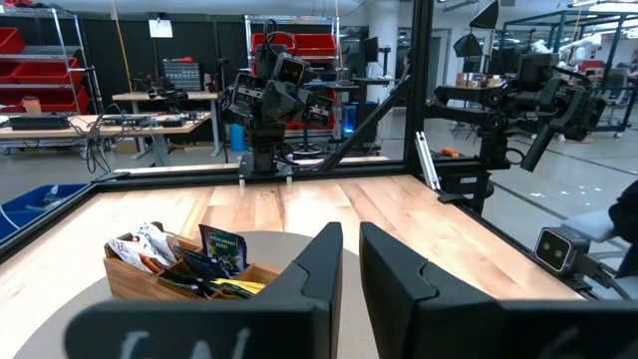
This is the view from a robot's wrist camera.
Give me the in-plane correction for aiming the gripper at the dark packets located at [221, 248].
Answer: Slide 120 millimeters to the left and 133 millimeters down.
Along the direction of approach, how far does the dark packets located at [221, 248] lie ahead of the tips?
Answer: Roughly 209 millimeters ahead of the tips.
